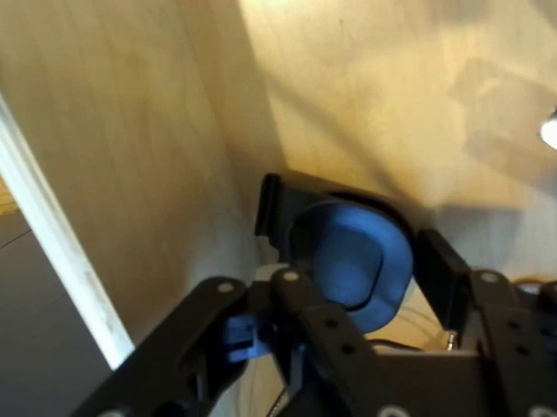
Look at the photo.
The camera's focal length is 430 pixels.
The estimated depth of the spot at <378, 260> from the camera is 15.6 centimetres.
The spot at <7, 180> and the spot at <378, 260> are 11.7 centimetres apart.
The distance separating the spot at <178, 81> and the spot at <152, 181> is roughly 4.3 centimetres.
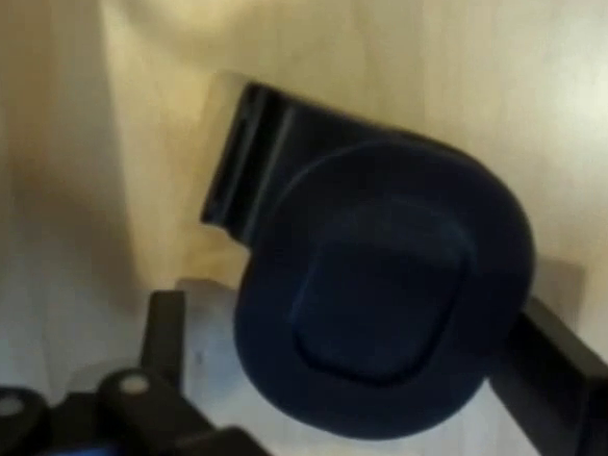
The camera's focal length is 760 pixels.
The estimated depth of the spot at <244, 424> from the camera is 18.3 centimetres.
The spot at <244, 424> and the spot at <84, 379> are 4.0 centimetres apart.
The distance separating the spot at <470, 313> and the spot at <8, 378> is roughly 9.5 centimetres.
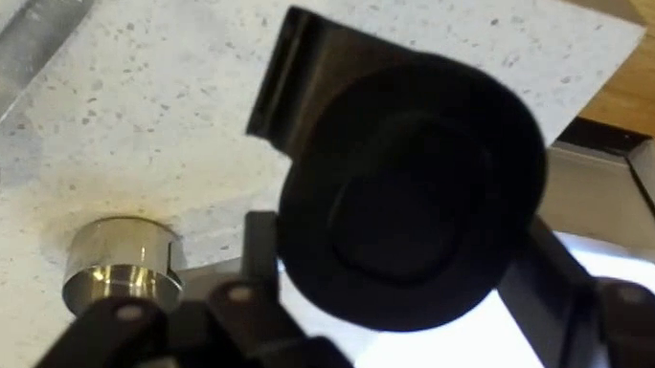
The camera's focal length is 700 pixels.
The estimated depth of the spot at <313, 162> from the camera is 14.7 centimetres.
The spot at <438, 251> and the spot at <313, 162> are 3.4 centimetres apart.
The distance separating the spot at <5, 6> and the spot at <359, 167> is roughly 15.3 centimetres.
